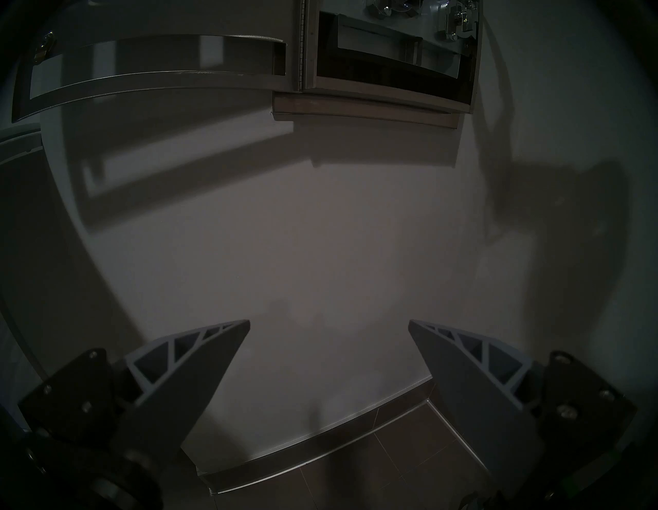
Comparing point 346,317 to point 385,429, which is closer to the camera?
point 346,317

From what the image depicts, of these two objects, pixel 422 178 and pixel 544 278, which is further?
pixel 544 278

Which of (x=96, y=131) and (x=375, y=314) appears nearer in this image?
(x=96, y=131)

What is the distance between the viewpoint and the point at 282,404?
0.581 metres

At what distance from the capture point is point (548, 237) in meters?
0.514

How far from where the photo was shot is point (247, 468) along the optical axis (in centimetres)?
65.0

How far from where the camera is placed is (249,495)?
0.665 meters

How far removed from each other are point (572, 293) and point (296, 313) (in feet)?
2.013

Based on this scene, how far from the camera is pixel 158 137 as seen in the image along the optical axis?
0.258 metres

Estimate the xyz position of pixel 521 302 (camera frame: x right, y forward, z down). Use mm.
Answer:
(506, 596, 121)

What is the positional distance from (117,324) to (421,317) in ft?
2.213

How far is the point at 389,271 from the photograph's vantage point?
532mm

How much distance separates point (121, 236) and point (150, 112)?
155 millimetres

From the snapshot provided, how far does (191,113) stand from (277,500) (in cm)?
102.4

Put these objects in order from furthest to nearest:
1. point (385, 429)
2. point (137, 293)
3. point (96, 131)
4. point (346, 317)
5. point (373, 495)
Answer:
point (385, 429)
point (373, 495)
point (346, 317)
point (137, 293)
point (96, 131)

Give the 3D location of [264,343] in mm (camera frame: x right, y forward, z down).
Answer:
(-121, 467, 167)

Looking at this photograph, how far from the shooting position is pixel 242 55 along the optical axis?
0.256m

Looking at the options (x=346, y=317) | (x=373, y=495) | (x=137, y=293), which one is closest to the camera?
(x=137, y=293)

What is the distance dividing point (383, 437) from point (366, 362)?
44.9 cm

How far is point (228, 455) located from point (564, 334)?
2.978 feet

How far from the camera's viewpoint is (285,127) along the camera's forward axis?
317mm

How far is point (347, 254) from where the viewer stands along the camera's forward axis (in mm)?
459

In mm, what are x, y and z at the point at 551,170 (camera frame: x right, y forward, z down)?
(505, 482, -196)
